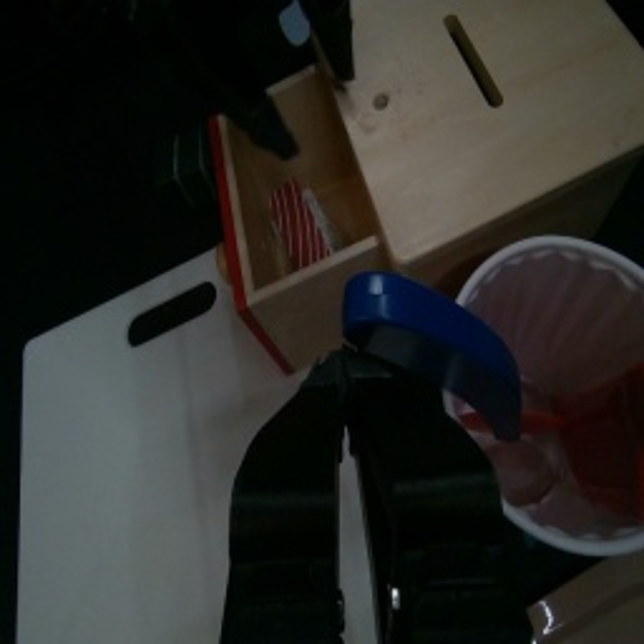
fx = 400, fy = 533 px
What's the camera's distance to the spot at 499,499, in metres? The depth is 0.072 m.
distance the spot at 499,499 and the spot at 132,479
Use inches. Approximately 12.0 in.
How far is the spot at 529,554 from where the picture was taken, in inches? Around 9.7 in.
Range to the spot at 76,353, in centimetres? Depth: 35.5 cm.
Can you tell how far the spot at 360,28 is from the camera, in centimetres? Its depth is about 26.0 cm.
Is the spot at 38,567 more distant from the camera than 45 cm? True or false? false
